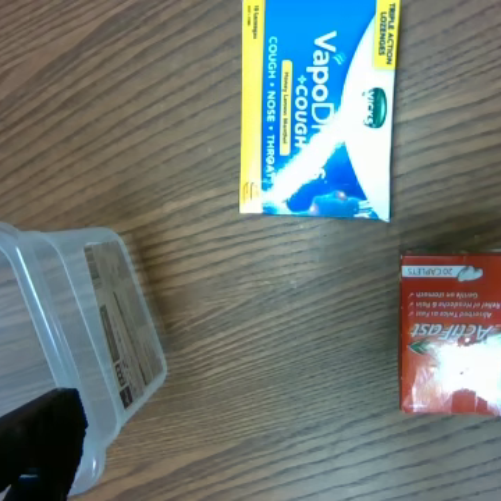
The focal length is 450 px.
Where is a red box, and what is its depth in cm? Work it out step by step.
Location: (471, 292)
Edges: (470, 412), (472, 255)
Apparent size = √((472 - 470)² + (412 - 255)²) = 157 px
Physical size ≈ 8.3 cm
Distance from the camera = focal length · physical size / apparent size = 450 · 8.3 / 157 = 23.8 cm
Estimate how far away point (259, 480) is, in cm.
30.3
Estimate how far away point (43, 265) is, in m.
0.200
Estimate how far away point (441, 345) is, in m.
0.234
